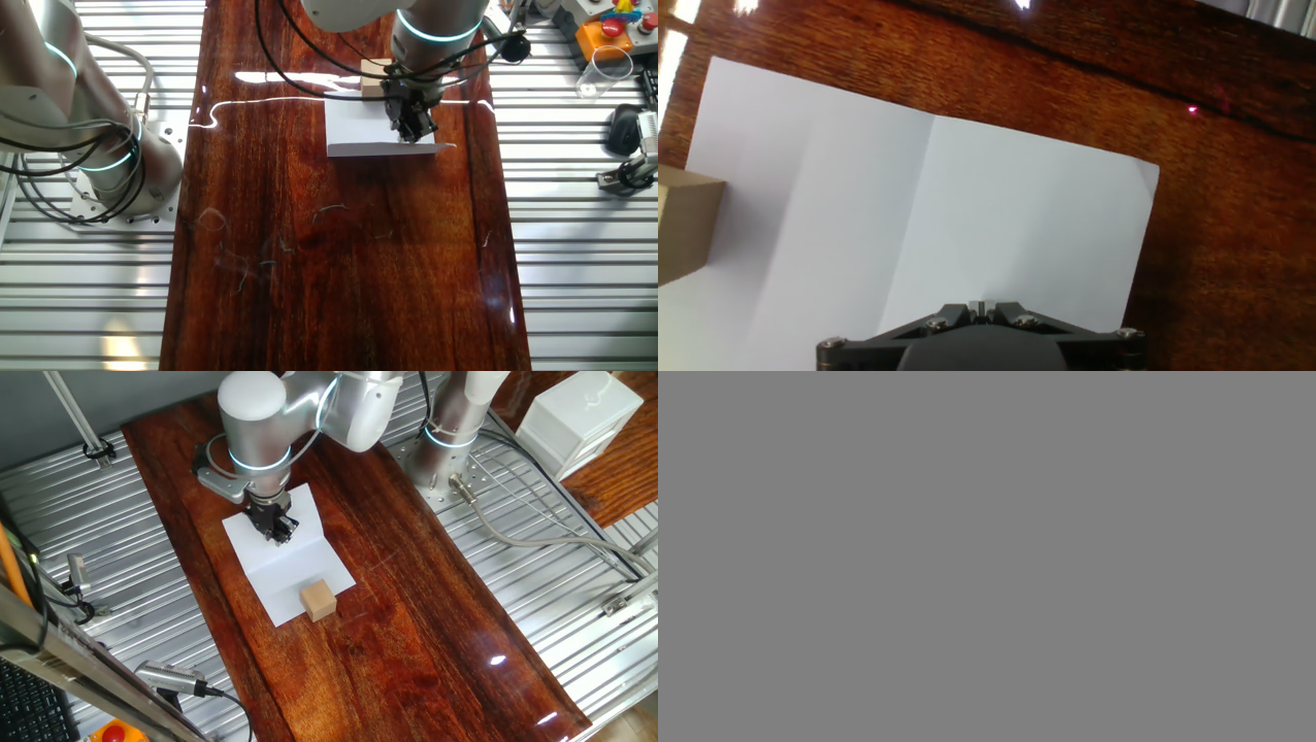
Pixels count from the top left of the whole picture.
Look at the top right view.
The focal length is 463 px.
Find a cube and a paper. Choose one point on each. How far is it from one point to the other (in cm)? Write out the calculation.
Cube: pixel (683, 224), depth ≈ 27.0 cm
Paper: pixel (966, 237), depth ≈ 30.9 cm
Difference in the image plane ≈ 16.2 cm
Depth difference = 30.9 - 27.0 = 3.9 cm
Distance = √(difference in the image plane² + depth difference²) = √(16.2² + 3.9²) = 16.7 cm
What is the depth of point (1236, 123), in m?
0.310
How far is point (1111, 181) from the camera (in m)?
0.309
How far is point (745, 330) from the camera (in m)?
0.308
